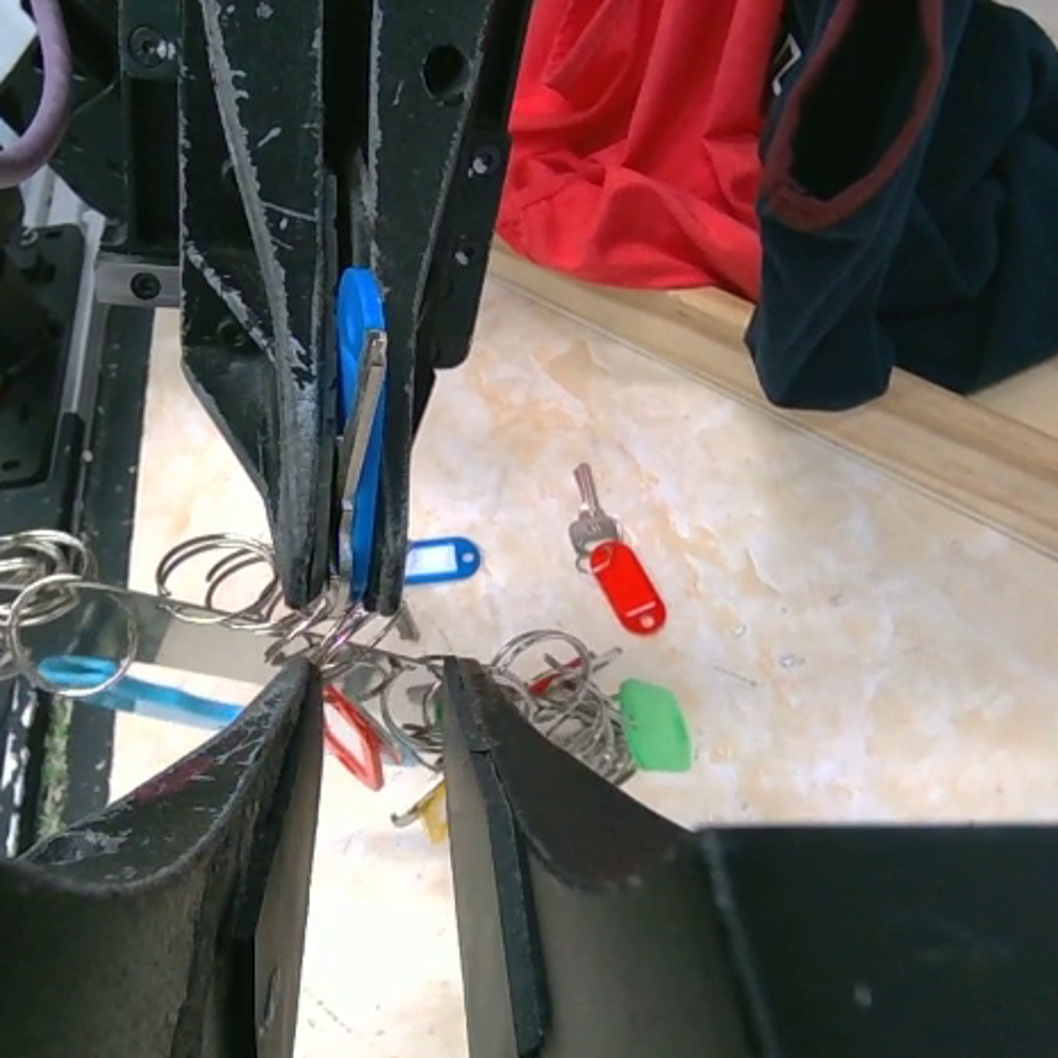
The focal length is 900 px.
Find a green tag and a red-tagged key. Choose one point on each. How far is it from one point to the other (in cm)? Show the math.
Green tag: at (660, 740), depth ≈ 38.3 cm
Red-tagged key: at (629, 590), depth ≈ 41.4 cm
Difference in the image plane ≈ 6.4 cm
Depth difference = 41.4 - 38.3 = 3.1 cm
Total distance = √(difference in the image plane² + depth difference²) = √(6.4² + 3.1²) = 7.1 cm
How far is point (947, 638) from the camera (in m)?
0.39
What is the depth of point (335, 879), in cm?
37.3
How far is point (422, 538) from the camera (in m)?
0.45
